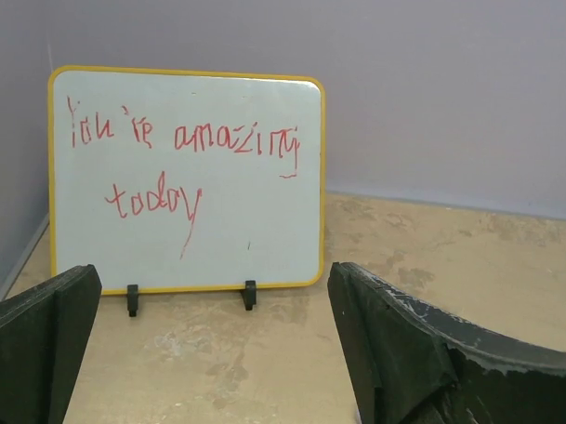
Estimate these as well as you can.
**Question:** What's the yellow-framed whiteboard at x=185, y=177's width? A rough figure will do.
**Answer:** About 35 cm.

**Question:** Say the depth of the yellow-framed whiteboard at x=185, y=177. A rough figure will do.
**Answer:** About 50 cm.

